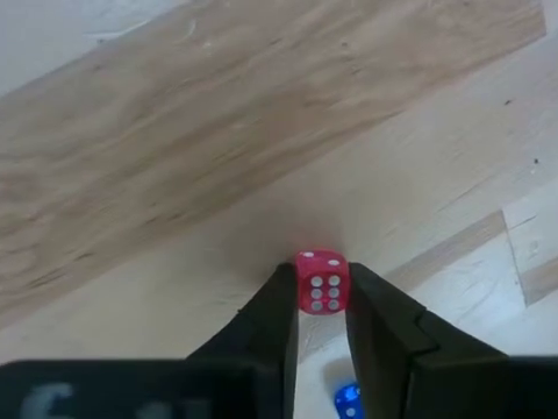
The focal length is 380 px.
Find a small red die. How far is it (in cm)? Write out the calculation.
Pixel: (323, 277)
Opposite edges: (322, 250), (322, 314)
Apparent size = 314 - 250 = 64 px
Physical size ≈ 1.7 cm
Depth = focal length × physical size / apparent size = 380 × 1.7 / 64 = 10.1 cm
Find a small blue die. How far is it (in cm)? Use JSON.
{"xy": [349, 393], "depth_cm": 12.6}
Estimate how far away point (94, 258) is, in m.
0.097
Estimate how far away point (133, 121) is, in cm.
8.8
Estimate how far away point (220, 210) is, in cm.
9.9
